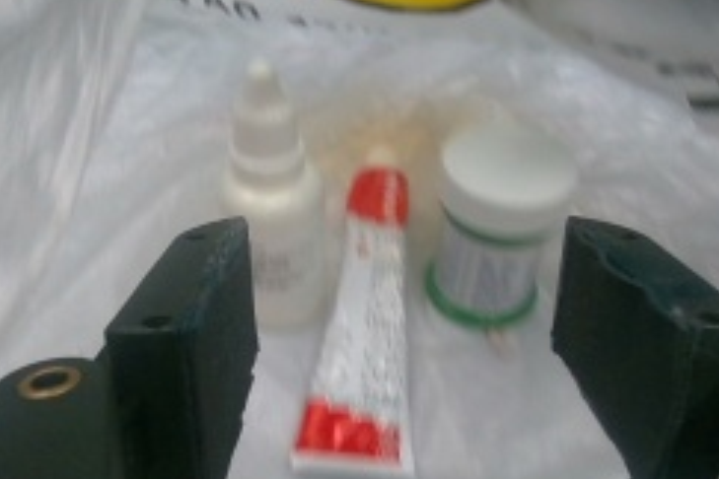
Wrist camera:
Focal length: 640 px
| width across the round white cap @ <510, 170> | 3.7 cm |
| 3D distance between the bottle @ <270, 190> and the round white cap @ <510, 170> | 7.0 cm |
